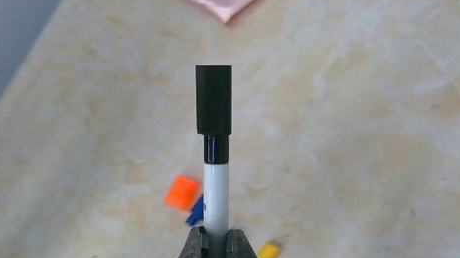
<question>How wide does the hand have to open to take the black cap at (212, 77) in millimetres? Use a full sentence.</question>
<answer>In reality, the black cap at (212, 77) is 11 mm wide.</answer>
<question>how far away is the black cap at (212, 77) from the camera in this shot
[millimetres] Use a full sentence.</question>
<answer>The black cap at (212, 77) is at a depth of 126 mm.</answer>
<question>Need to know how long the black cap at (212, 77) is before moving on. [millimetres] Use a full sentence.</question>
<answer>The real-world length of the black cap at (212, 77) comes to approximately 22 mm.</answer>
